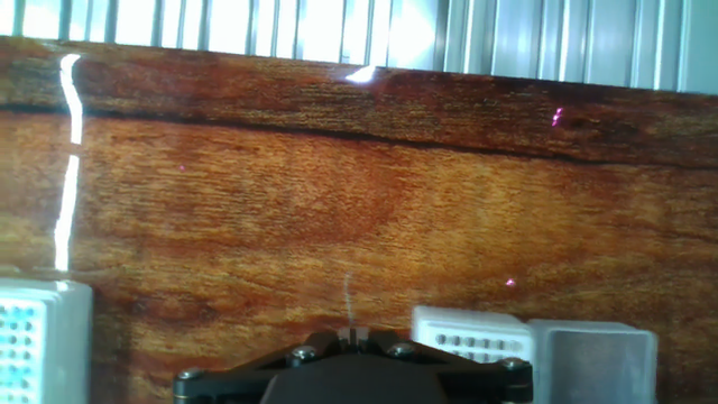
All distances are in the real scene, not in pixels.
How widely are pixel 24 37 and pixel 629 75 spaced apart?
0.516 m

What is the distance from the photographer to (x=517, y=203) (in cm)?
42.7

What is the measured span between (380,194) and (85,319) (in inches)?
10.48

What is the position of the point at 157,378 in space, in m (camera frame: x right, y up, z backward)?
(-0.173, -0.153, -0.430)

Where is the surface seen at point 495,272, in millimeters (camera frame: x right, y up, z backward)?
(112, -63, -427)

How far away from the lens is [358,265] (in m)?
0.428

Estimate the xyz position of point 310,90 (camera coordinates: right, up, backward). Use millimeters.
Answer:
(-44, 91, -431)

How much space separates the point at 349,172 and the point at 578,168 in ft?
0.630

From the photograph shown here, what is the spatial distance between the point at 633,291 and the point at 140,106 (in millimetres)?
443

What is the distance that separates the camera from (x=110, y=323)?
43.1 cm

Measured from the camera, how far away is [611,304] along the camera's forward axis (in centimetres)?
42.5

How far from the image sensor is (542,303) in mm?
426

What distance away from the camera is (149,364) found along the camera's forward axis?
43.0cm

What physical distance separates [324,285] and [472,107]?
0.643 ft

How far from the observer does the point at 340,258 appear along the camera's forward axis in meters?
0.429

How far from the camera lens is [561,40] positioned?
0.429 meters

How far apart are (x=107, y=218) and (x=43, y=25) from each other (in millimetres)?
175

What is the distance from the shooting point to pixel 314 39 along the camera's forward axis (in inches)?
17.00
